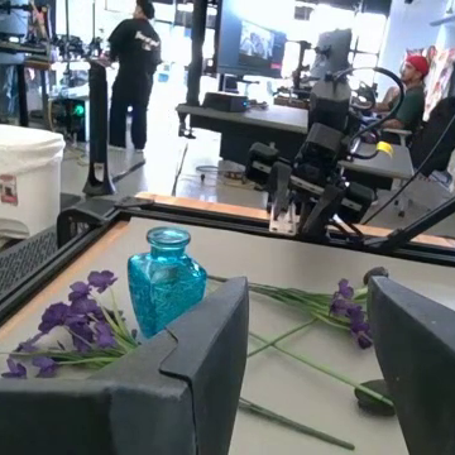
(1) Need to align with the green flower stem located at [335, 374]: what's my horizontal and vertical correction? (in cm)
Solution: 5.8 cm right, then 24.6 cm down.
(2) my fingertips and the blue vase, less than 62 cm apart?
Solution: Yes.
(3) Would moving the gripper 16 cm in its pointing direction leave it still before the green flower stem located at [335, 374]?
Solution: Yes.
